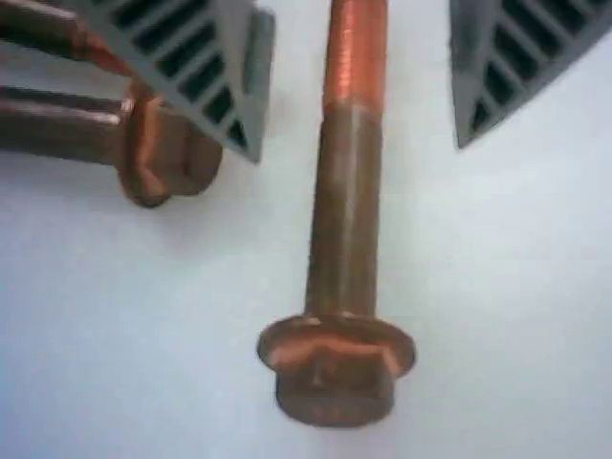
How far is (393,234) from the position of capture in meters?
0.16

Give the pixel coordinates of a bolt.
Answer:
(345, 239)

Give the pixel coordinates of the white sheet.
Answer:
(496, 316)
